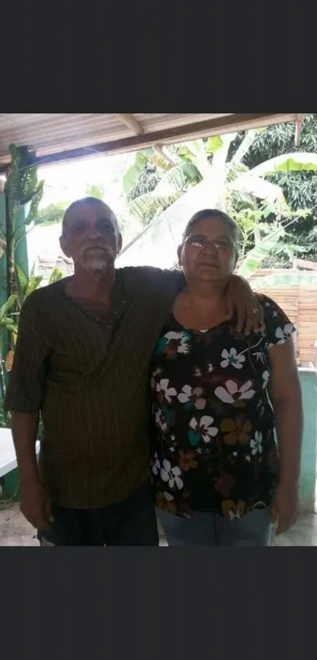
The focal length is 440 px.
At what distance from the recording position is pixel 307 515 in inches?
67.0

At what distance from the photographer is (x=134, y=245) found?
2609mm

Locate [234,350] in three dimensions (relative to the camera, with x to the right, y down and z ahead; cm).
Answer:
(15, 4, 86)

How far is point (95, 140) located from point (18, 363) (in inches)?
40.3

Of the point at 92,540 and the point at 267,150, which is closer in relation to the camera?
the point at 92,540

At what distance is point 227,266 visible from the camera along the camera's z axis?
2.88 ft

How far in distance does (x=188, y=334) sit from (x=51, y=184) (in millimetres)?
1291

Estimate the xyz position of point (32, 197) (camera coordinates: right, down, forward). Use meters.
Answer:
(-0.50, -0.53, 1.77)

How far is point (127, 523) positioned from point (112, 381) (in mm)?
334

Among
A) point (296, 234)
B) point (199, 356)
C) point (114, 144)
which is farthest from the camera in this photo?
point (296, 234)

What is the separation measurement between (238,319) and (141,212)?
7.97 feet

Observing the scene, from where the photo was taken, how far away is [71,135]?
5.06 feet

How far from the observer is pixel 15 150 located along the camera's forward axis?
1590mm

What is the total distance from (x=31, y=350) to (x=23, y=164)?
982 millimetres

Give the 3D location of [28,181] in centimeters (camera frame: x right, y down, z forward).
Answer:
(-49, -57, 168)

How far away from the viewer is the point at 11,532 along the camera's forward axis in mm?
1446

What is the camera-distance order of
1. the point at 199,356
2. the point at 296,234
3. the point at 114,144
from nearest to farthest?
the point at 199,356, the point at 114,144, the point at 296,234

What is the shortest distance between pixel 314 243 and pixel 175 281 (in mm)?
3822

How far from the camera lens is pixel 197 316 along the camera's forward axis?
90 cm

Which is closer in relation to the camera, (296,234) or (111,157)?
(111,157)

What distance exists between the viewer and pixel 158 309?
0.92m

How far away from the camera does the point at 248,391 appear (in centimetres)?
85

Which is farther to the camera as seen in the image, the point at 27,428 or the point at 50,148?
the point at 50,148
